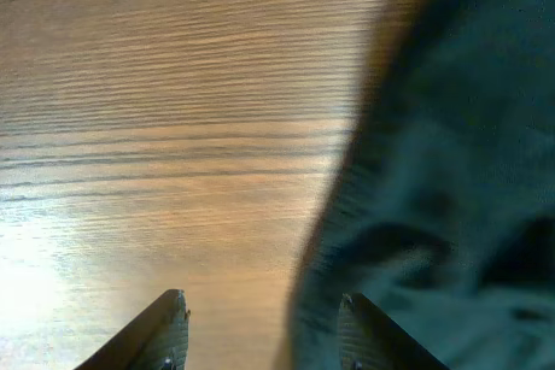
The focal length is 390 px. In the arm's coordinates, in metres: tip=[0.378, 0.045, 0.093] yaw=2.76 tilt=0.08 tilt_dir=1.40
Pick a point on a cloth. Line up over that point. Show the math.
Cloth: pixel (484, 230)
Spot straight below the gripper: (259, 133)
Gap right in the picture ≈ 0.109 m
Gap up in the picture ≈ -0.043 m
Picture right, in the arm's axes = (cos(yaw), sin(yaw)) = (cos(2.76), sin(2.76)) = (-0.928, 0.372)
Picture up, in the arm's axes = (-sin(yaw), cos(yaw)) = (-0.372, -0.928)
Move = gap right × picture right + gap up × picture up = 0.109 × (-0.928, 0.372) + (-0.043) × (-0.372, -0.928) = (-0.085, 0.080) m
Target = tip + move = (0.378, 0.045) + (-0.085, 0.080) = (0.293, 0.125) m
Distance to move = √((-0.085)² + 0.080²) = 0.117 m
Lined up to begin with (within 0.02 m)? 0.117 ≥ 0.02, so no
